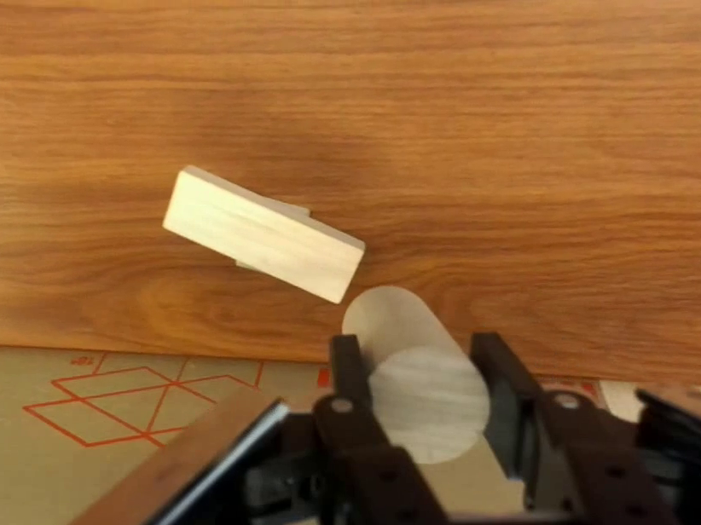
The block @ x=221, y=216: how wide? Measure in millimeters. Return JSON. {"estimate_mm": 32}
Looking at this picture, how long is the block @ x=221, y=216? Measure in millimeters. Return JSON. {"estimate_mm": 90}
